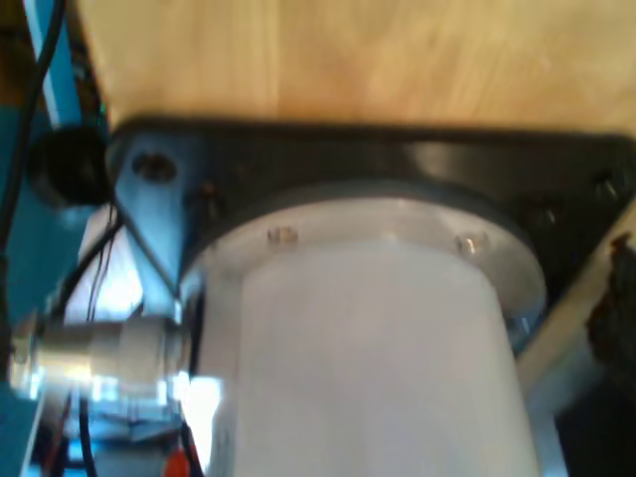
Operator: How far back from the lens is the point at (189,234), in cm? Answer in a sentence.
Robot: The point at (189,234) sits 17.9 centimeters from the camera.
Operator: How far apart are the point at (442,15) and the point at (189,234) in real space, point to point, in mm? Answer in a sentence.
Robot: Taking depth into account, the point at (442,15) and the point at (189,234) are 93 millimeters apart.
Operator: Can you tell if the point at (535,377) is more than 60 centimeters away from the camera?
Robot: No.
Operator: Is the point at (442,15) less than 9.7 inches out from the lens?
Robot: Yes.
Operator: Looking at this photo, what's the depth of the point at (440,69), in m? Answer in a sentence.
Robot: The camera sees the point at (440,69) at a depth of 0.143 meters.
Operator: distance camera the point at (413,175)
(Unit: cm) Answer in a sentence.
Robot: The depth of the point at (413,175) is 16.3 centimeters.
